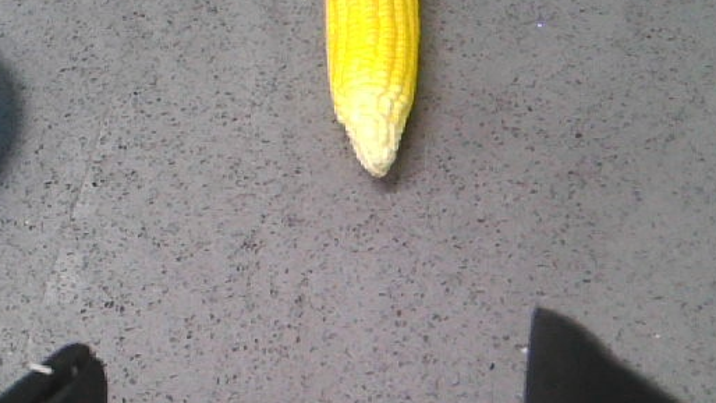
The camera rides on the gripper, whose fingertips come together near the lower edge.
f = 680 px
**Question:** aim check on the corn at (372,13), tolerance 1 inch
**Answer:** No.

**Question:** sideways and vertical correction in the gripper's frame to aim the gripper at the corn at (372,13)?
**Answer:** Right by 2.6 cm, up by 3.9 cm.

